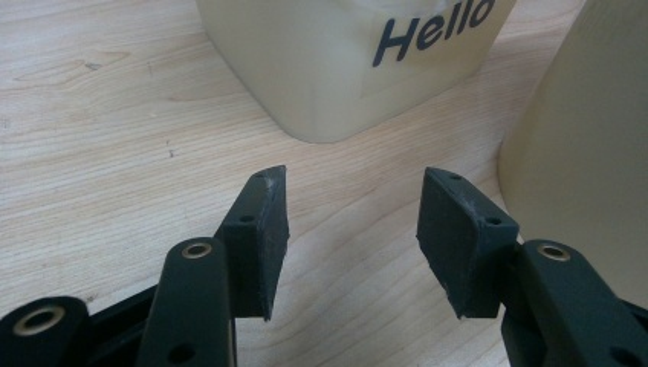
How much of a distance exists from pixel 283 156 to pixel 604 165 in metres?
0.12

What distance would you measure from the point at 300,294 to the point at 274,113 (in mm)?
88

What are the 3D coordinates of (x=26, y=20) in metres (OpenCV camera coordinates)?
(-0.194, -0.107, 0.216)

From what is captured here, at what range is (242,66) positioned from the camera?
17.3 cm

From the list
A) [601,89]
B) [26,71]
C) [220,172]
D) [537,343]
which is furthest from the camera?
[26,71]

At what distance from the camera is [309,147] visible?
0.16 metres

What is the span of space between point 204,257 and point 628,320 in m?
0.07

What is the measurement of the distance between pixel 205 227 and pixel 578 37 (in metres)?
0.15

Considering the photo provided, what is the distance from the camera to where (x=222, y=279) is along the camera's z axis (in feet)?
0.20

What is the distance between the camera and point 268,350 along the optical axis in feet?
0.38

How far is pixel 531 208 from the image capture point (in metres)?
0.14

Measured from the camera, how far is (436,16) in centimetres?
12.8

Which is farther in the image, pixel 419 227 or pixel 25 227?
pixel 25 227

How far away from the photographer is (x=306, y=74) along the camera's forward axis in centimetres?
13.1

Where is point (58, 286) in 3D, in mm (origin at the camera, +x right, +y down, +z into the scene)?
(-100, 39, 125)

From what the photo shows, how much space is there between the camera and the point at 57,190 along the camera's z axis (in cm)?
14.7

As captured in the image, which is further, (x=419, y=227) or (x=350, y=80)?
(x=350, y=80)

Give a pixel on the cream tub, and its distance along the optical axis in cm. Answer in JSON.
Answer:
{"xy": [344, 61], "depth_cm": 12.5}
